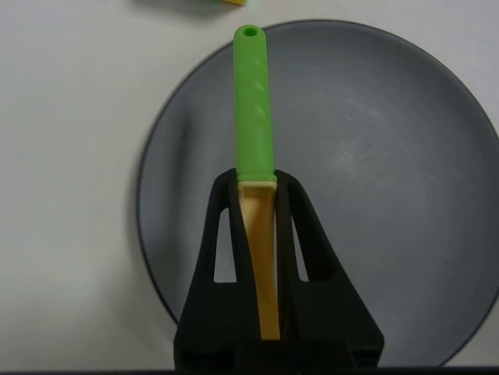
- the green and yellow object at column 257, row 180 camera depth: 0.11 m
